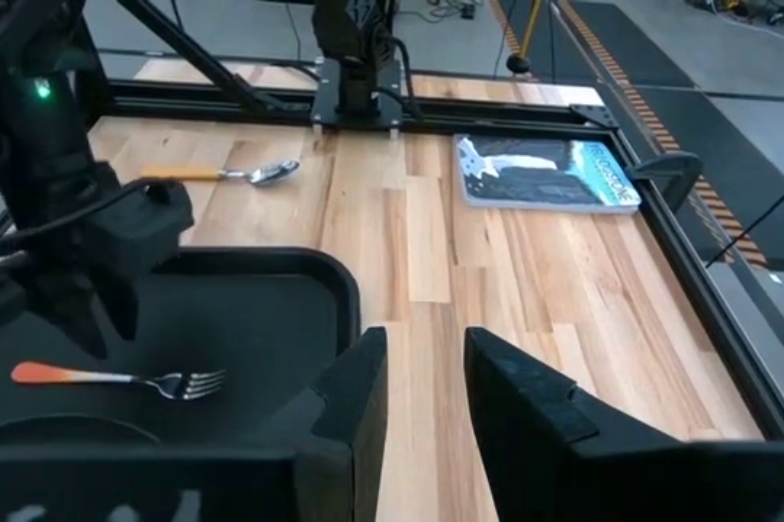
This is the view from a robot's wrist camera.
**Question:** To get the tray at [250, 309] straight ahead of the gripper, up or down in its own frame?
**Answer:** down

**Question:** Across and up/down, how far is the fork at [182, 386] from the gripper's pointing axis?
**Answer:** left: 17.6 centimetres, then down: 16.9 centimetres

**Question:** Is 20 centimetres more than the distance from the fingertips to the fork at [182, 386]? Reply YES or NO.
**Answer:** NO

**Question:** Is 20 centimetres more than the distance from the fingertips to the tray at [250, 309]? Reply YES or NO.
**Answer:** NO

